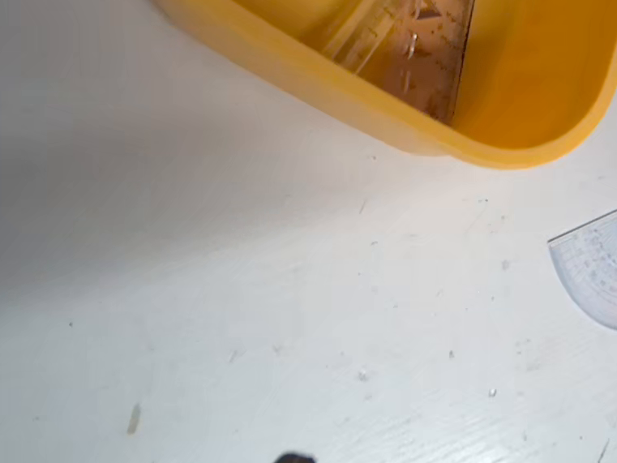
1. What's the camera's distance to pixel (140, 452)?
19.4 centimetres
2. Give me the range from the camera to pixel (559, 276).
22.8 centimetres
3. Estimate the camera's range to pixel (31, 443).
18.9 centimetres
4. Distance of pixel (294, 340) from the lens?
20.4 centimetres
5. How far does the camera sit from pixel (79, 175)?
19.1 centimetres
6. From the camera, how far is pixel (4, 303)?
18.8 centimetres
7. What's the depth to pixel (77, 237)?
19.1 centimetres
